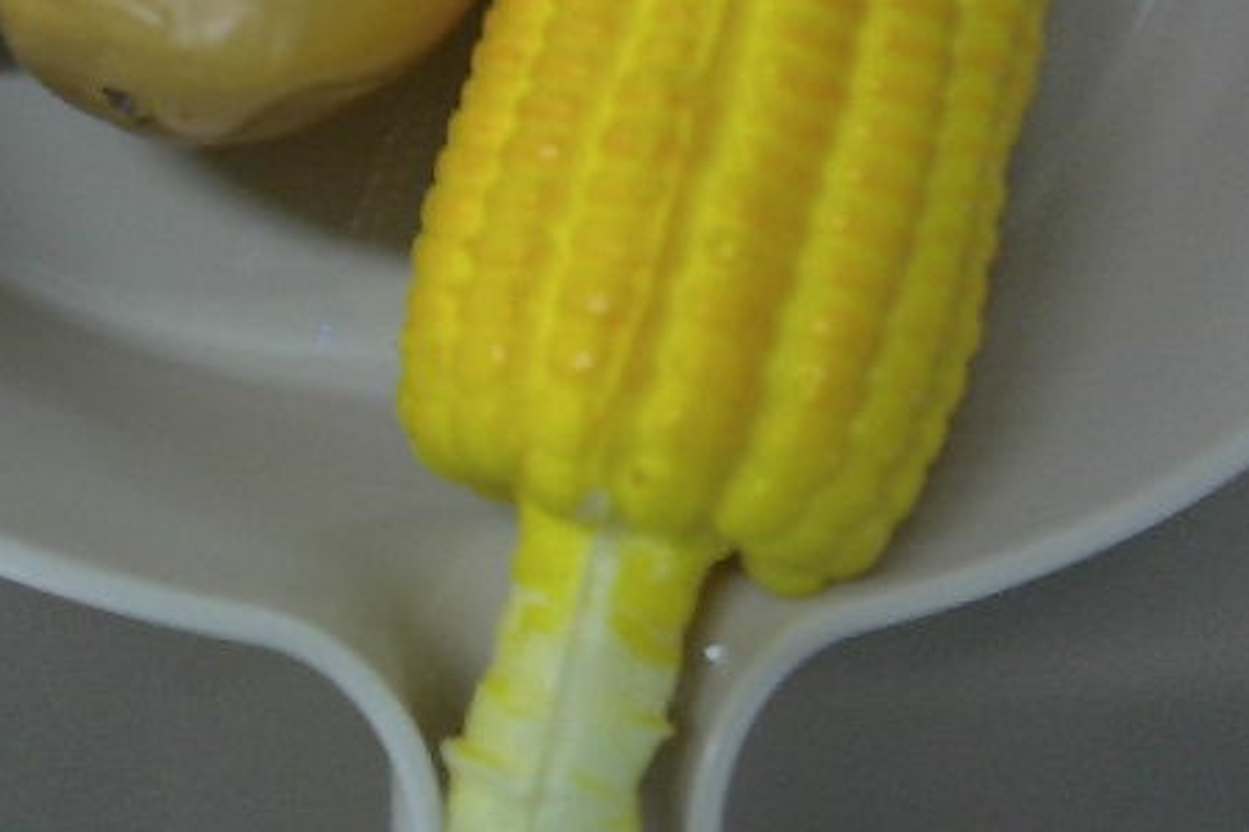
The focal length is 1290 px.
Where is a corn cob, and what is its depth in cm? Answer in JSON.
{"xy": [710, 235], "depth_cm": 12.2}
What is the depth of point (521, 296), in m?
0.126
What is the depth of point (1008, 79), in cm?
13.2
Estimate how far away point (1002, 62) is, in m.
0.131
